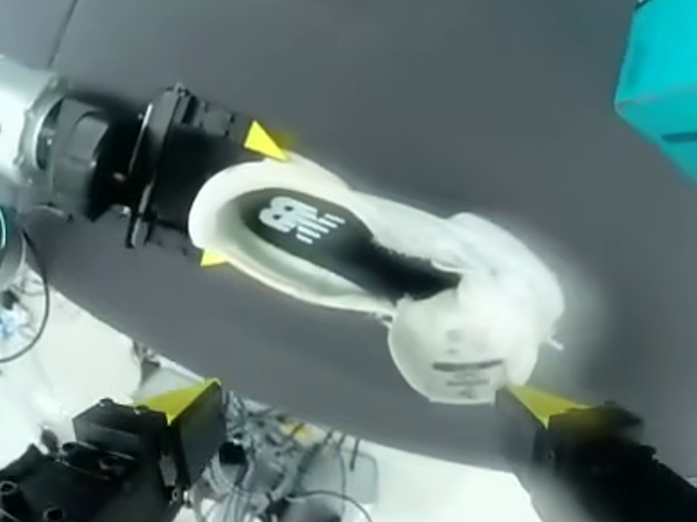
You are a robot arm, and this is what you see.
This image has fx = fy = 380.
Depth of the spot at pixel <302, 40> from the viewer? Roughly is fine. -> About 28 cm.
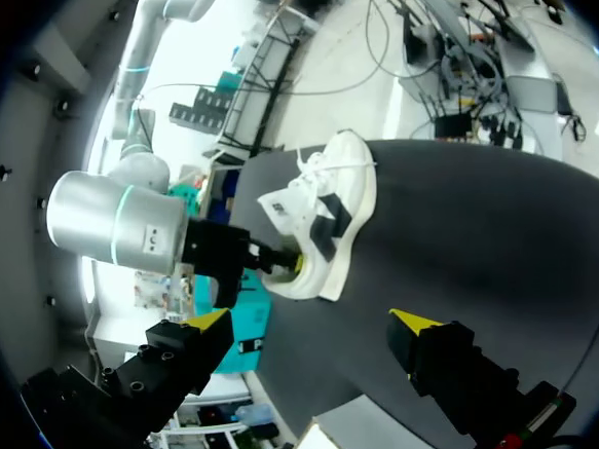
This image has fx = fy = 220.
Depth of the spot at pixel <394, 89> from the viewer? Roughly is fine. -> About 119 cm.
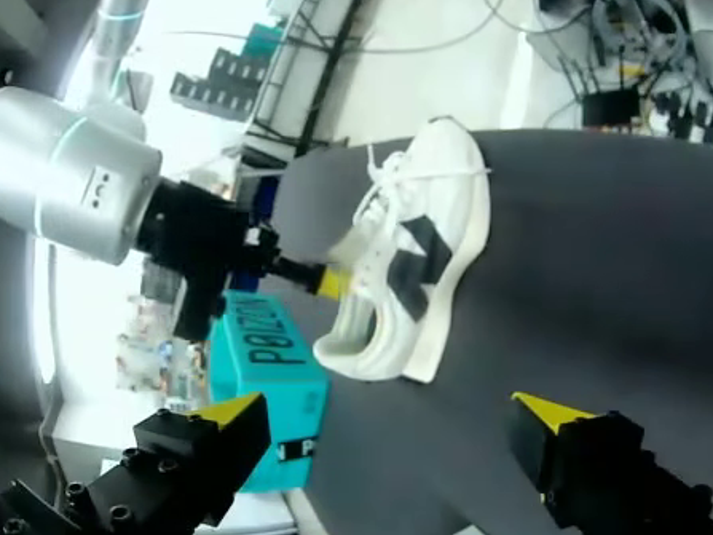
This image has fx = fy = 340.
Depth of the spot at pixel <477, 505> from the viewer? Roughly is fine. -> About 26 cm.
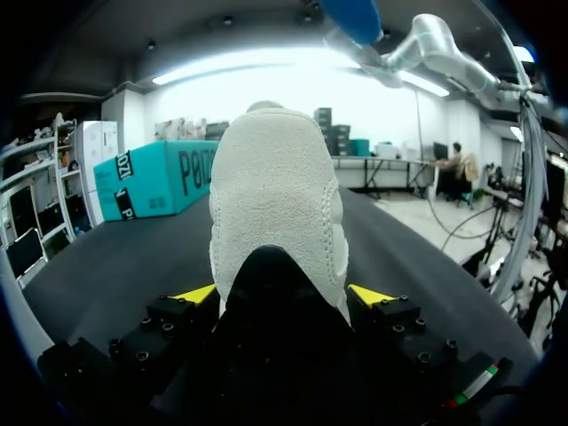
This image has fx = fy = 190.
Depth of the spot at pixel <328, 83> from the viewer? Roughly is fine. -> About 253 cm.
